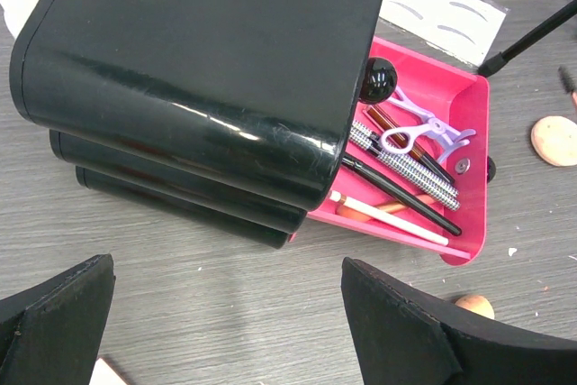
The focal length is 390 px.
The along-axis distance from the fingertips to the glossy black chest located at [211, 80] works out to 109 mm.
